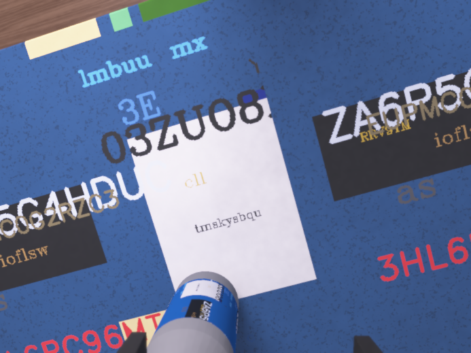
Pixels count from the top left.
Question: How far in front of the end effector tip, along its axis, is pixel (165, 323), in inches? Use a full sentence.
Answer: Depth-wise, along the approach, pixel (165, 323) lies in front of the fingers by 2.9 inches.

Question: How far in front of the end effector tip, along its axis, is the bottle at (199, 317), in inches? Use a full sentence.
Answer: Depth-wise, along the approach, the bottle at (199, 317) lies in front of the fingers by 2.9 inches.

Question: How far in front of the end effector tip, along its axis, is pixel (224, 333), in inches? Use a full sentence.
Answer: Depth-wise, along the approach, pixel (224, 333) lies in front of the fingers by 2.8 inches.

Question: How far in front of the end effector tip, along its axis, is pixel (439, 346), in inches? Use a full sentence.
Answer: Depth-wise, along the approach, pixel (439, 346) lies in front of the fingers by 5.4 inches.

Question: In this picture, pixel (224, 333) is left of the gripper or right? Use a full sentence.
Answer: Horizontally, pixel (224, 333) is offset from the gripper to the left.

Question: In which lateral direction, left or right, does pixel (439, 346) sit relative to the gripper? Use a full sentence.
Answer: For alignment with pixel (439, 346), the direction of travel is right.

